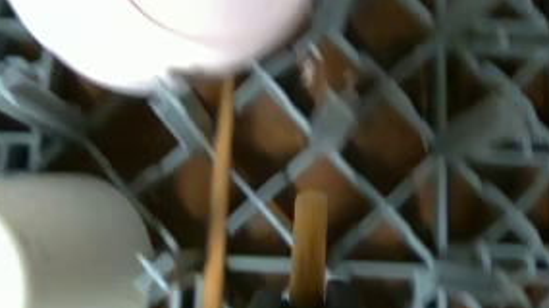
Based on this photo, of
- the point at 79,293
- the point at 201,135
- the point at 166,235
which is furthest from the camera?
the point at 166,235

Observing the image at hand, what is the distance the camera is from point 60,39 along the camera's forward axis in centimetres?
20.7

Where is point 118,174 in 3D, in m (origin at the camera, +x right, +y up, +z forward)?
(-0.065, -0.008, 0.266)

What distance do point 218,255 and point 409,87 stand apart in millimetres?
110

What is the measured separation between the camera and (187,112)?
0.669ft

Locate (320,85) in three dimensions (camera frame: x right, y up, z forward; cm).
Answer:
(2.1, 3.1, 28.2)

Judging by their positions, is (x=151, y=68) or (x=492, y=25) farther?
(x=492, y=25)

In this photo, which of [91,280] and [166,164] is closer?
[91,280]

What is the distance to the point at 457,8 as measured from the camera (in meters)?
0.238

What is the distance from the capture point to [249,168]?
0.278 metres

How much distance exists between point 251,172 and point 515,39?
0.436ft

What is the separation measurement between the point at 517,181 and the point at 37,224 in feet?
0.632

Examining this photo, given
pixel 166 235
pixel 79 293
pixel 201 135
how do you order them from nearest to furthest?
pixel 79 293 < pixel 201 135 < pixel 166 235

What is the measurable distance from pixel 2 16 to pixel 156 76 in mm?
114

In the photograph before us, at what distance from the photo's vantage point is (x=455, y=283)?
0.824 ft

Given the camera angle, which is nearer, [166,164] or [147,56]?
[147,56]

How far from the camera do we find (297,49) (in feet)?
0.901

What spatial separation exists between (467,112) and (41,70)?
0.187 m

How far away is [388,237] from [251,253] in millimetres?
58

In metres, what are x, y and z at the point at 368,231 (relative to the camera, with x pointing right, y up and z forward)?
(0.040, -0.032, 0.263)

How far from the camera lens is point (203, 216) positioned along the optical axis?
10.80 inches

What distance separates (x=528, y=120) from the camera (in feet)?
0.871

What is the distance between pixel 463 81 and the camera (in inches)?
10.79
